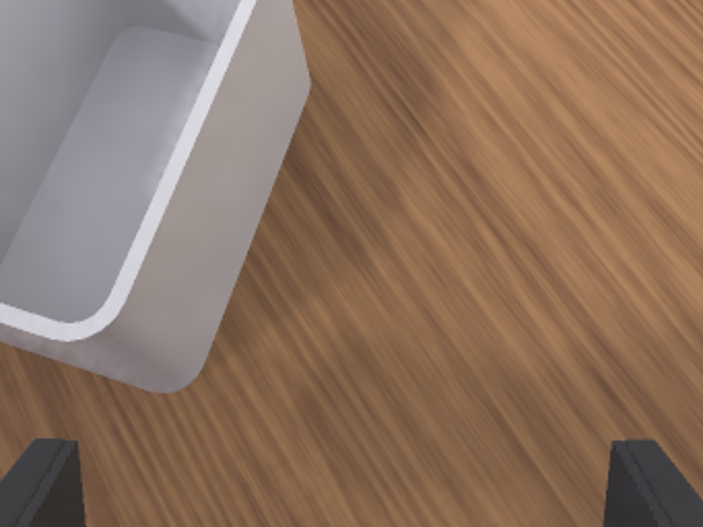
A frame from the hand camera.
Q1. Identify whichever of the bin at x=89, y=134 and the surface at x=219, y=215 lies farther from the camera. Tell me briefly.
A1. The bin at x=89, y=134 is the farther one.

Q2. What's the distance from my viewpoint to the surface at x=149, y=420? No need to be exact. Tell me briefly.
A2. It's about 19 centimeters away.

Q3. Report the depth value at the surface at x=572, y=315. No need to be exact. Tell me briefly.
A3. 19 centimeters, roughly.

